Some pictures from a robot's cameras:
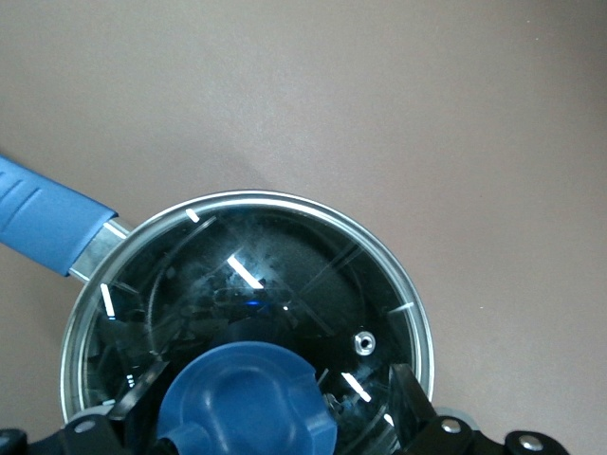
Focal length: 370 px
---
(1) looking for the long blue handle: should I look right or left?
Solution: Left
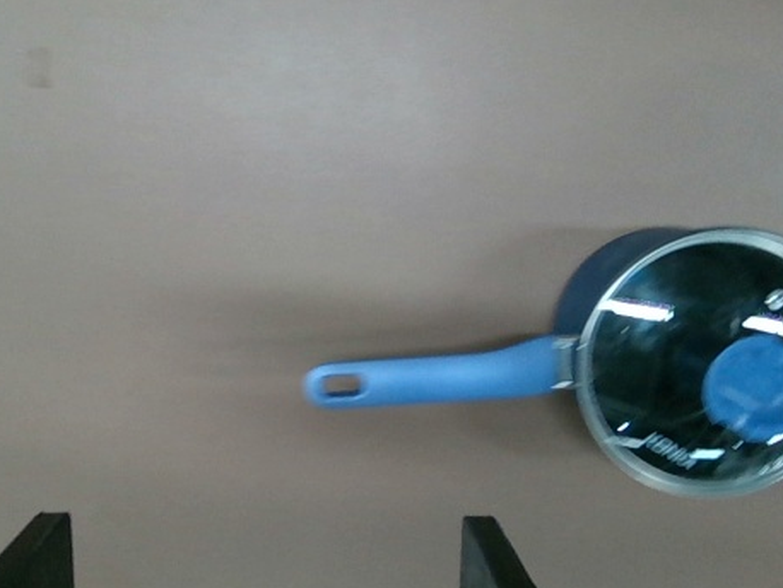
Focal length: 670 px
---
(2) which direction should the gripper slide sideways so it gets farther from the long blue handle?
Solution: Left
